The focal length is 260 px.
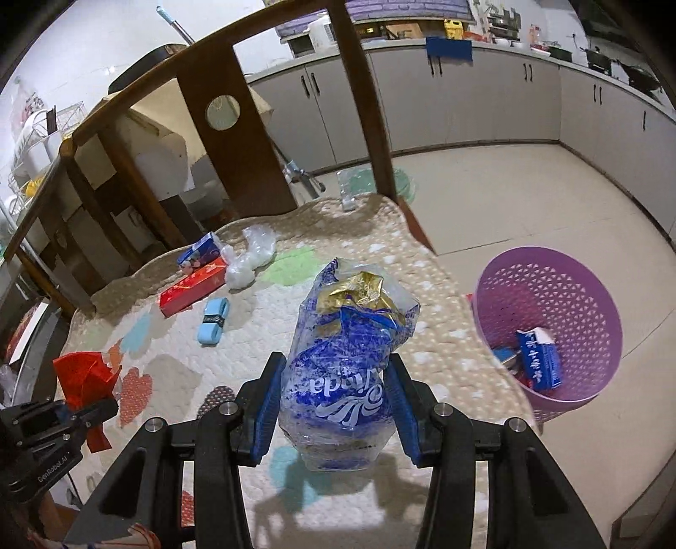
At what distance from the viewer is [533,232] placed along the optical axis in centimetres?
80.0

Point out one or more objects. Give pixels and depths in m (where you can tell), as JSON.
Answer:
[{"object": "purple basket", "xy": [586, 331]}, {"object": "blue carton", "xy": [539, 359], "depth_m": 0.292}]

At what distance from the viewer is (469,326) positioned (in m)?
0.206

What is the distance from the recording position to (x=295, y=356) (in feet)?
0.333

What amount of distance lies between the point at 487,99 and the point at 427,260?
5.629ft

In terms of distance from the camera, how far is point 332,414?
3.41 inches

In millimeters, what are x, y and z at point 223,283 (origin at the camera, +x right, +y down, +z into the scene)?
(-164, -12, 365)

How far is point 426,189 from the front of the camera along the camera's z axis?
1.151 m

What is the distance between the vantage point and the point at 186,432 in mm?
64

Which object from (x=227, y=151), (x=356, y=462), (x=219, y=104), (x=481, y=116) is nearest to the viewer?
(x=356, y=462)

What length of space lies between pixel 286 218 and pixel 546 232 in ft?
3.390

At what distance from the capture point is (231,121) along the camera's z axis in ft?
0.903

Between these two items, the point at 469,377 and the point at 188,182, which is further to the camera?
the point at 188,182

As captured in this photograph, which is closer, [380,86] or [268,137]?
[268,137]

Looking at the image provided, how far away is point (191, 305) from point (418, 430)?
377mm

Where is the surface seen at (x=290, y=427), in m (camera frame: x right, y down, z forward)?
(-0.017, 0.055, 0.094)

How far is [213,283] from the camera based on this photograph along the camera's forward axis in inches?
13.99

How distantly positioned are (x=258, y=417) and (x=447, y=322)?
0.634 feet
